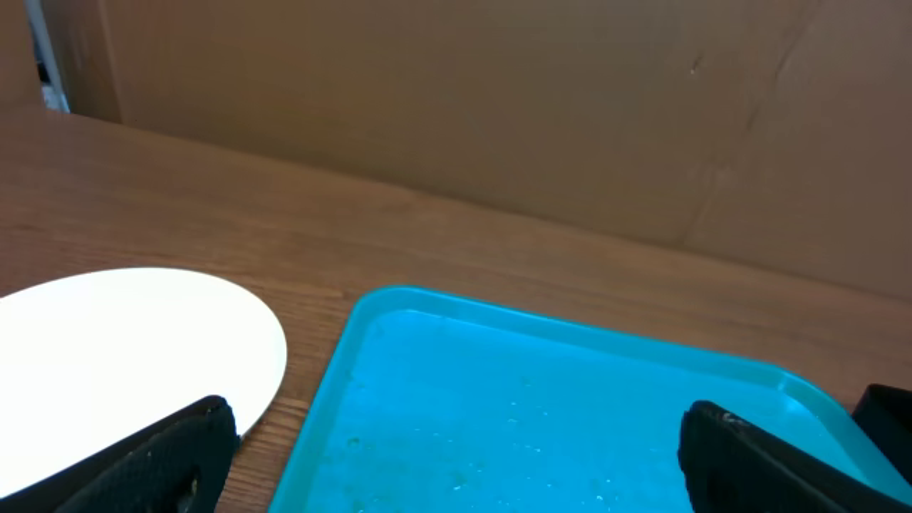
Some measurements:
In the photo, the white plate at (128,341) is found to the left of the gripper.
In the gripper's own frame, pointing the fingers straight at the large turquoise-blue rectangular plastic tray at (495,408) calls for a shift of 3 cm right and 16 cm down.
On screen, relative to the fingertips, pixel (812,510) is lower.
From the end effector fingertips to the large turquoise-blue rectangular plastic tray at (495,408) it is 24 cm.
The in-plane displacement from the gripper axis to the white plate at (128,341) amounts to 21 cm left and 11 cm down.
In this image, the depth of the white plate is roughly 30 cm.
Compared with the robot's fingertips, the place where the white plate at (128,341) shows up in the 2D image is higher.
